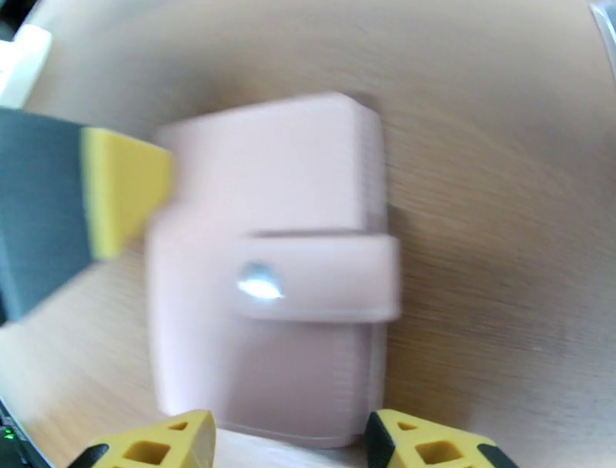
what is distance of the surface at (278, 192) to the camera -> 9.2 cm
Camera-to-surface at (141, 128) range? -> 12.1 cm
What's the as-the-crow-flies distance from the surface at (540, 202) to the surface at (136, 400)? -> 18.1 cm
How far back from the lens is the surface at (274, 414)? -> 9.3 cm
